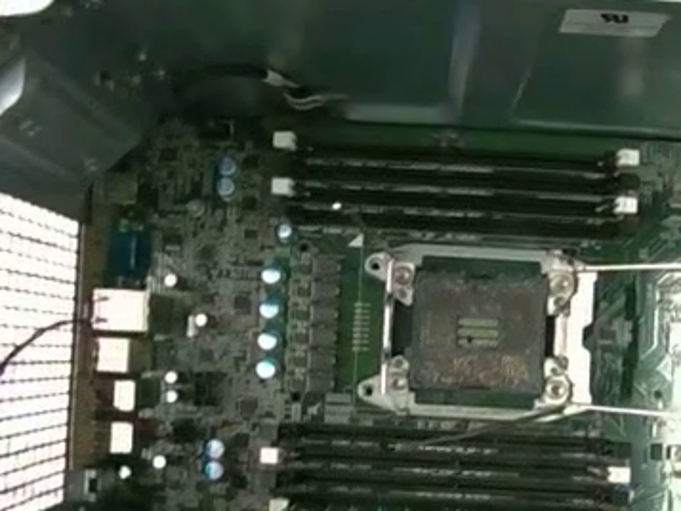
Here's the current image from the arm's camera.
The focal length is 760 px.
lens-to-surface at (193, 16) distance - 23.5 cm
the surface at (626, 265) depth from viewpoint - 32.6 cm
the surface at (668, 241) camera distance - 32.7 cm
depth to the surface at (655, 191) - 33.1 cm
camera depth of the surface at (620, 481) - 30.1 cm
